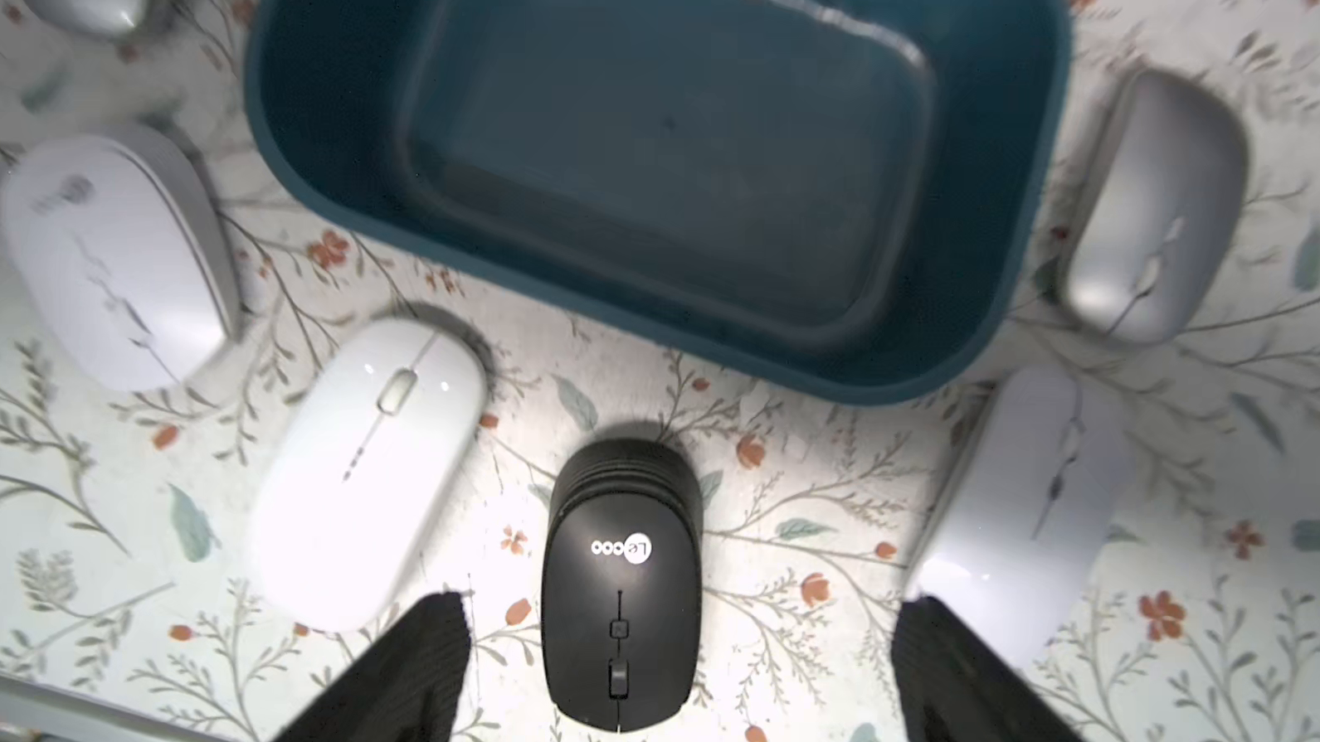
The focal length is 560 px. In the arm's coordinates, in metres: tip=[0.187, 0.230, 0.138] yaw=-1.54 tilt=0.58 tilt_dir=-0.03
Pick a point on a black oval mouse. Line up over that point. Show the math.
Black oval mouse: pixel (622, 578)
Going straight down, the gripper lands at: (680, 501)
Gap right in the picture ≈ -0.019 m
Gap up in the picture ≈ -0.021 m
Picture right, in the arm's axes = (cos(yaw), sin(yaw)) = (cos(-1.54), sin(-1.54)) = (0.031, -1.000)
Picture up, in the arm's axes = (-sin(yaw), cos(yaw)) = (1.000, 0.031)
Move = gap right × picture right + gap up × picture up = -0.019 × (0.031, -1.000) + (-0.021) × (1.000, 0.031) = (-0.022, 0.018) m
Target = tip + move = (0.187, 0.230) + (-0.022, 0.018) = (0.165, 0.248) m
Length of the move = √((-0.022)² + 0.018²) = 0.028 m
Lined up before moving (within 0.02 m)? 0.028 ≥ 0.02, so no
